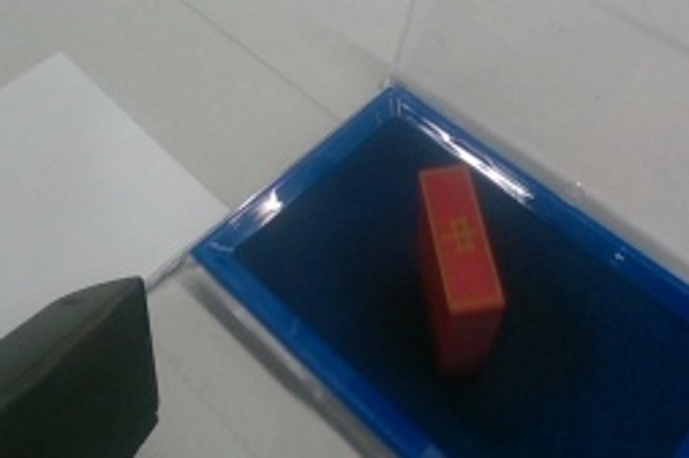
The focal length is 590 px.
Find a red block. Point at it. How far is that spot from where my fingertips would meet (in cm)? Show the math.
Where the fingertips would meet: pixel (437, 306), depth ≈ 11.2 cm
Red block: pixel (458, 265), depth ≈ 11.0 cm
Forward = object depth - fingertip depth = 11.0 - 11.2 = -0.2 cm
Right of the fingertips ≈ 0.4 cm
Down from the fingertips ≈ -0.8 cm
Distance = √(forward² + right² + down²) = √((-0.2)² + 0.4² + (-0.8)²) = 0.9 cm
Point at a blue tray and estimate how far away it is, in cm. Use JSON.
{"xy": [562, 445], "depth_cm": 13.5}
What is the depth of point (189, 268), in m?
0.176
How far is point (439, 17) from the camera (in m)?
0.224
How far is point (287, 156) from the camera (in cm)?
19.5
